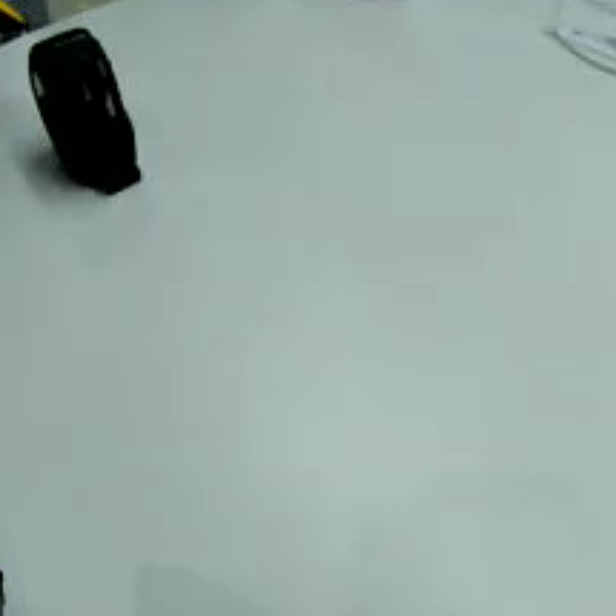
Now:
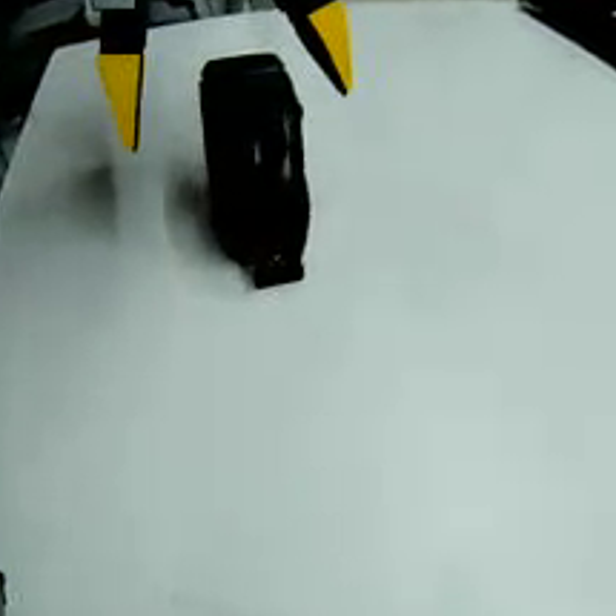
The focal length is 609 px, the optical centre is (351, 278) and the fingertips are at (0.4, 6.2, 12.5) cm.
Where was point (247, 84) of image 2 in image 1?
[64, 49]
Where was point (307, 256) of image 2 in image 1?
[140, 161]
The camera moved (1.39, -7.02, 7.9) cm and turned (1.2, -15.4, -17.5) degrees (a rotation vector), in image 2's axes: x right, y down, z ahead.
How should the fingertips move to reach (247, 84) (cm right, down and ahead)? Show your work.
In image 1: (64, 49)
Lens distortion: too large to triangulate
Depth ≈ 27.3 cm
Right of the camera ≈ -4.9 cm
Down from the camera ≈ -9.1 cm
Offset = (right, down, depth) - fingertips = (-4.9, -9.1, 27.3) - (0.4, 6.2, 12.5) = (-5.3, -15.3, 14.8) cm
Between the fingers? no
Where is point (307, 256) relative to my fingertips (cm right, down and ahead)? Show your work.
In image 1: (140, 161)
Lens distortion: too large to triangulate
Depth ≈ 28.8 cm
Right of the camera = (x - centre x) · depth / focal length = (307 - 351) · 28.8 / 609 = -2.1 cm
Down from the camera = (y - centre y) · depth / focal length = (256 - 278) · 28.8 / 609 = -1.0 cm
Offset = (right, down, depth) - fingertips = (-2.1, -1.0, 28.8) - (0.4, 6.2, 12.5) = (-2.5, -7.2, 16.3) cm
Between the fingers? no
